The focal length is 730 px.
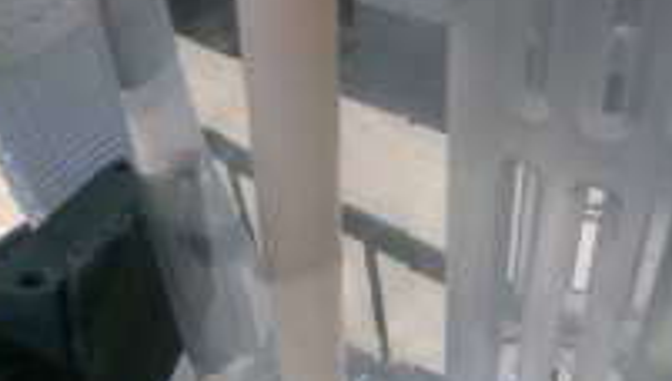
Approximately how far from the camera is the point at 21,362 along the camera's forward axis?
69 millimetres

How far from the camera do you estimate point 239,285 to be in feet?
0.265

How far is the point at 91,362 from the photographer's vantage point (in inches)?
2.81

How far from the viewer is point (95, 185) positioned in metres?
0.087
